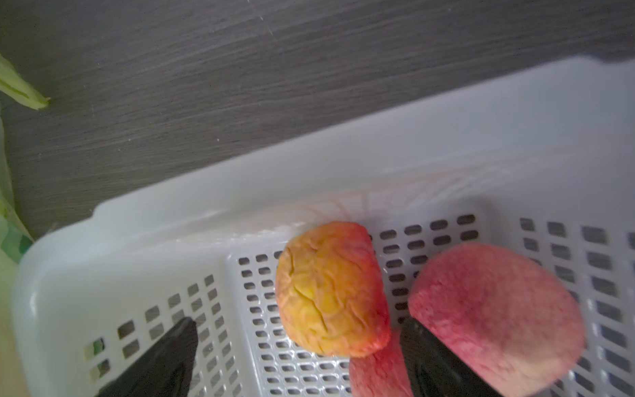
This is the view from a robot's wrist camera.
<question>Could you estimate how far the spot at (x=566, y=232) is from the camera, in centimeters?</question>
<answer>11.5 centimeters</answer>
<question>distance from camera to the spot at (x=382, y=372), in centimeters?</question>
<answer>12.4 centimeters</answer>
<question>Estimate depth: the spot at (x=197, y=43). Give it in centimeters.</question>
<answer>17.1 centimeters</answer>
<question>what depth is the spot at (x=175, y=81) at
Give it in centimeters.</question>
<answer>17.7 centimeters</answer>
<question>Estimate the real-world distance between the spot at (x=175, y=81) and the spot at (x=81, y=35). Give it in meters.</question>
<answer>0.104 meters</answer>
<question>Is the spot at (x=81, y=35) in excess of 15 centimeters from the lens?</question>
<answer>Yes</answer>
